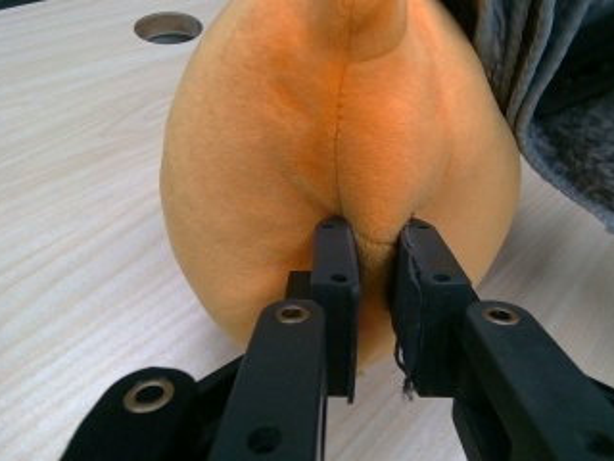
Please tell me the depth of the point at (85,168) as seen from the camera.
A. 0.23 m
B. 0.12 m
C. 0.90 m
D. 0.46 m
A
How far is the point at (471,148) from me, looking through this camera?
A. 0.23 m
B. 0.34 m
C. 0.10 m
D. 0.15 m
C
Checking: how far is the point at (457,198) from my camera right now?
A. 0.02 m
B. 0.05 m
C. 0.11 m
C
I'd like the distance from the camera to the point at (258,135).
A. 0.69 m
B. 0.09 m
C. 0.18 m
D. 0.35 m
B
